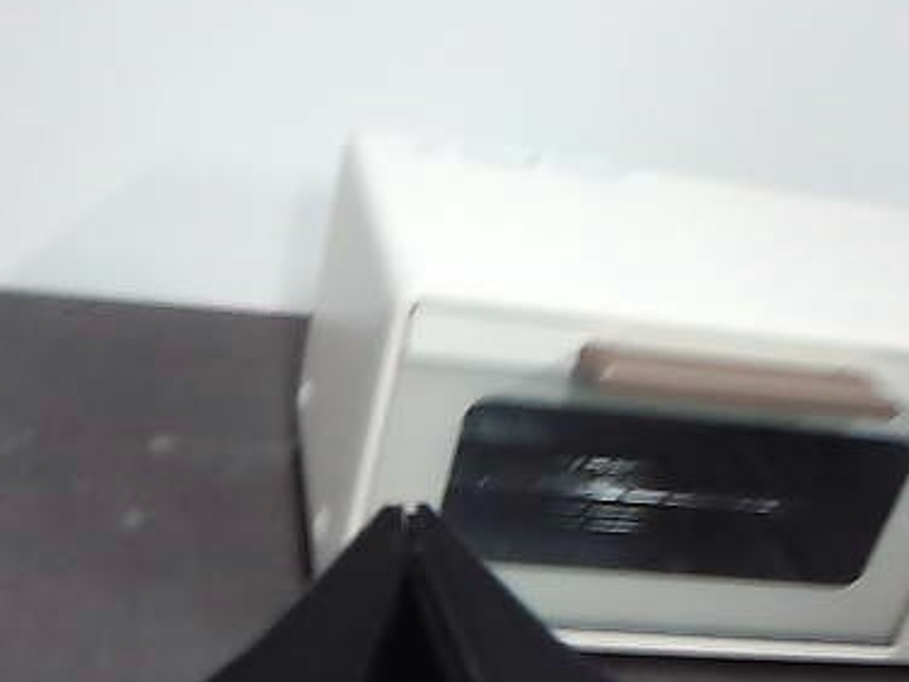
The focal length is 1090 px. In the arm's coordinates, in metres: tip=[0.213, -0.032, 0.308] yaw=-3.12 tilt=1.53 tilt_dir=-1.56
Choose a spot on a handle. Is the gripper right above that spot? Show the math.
Handle: at (615, 368)
Spot straight below the gripper: below the picture
Gap right in the picture ≈ 0.105 m
Gap up in the picture ≈ 0.296 m
Picture right, in the arm's axes = (cos(yaw), sin(yaw)) = (cos(-3.12), sin(-3.12)) = (-1.000, -0.022)
Picture up, in the arm's axes = (-sin(yaw), cos(yaw)) = (0.022, -1.000)
Move = gap right · picture right + gap up · picture up = 0.105 · (-1.000, -0.022) + 0.296 · (0.022, -1.000) = (-0.098, -0.298) m
Goal = tip + move = (0.213, -0.032) + (-0.098, -0.298) = (0.115, -0.330) m
Distance to move = √((-0.098)² + (-0.298)²) = 0.314 m
Lined up (within 0.02 m)? 0.314 ≥ 0.02, so no
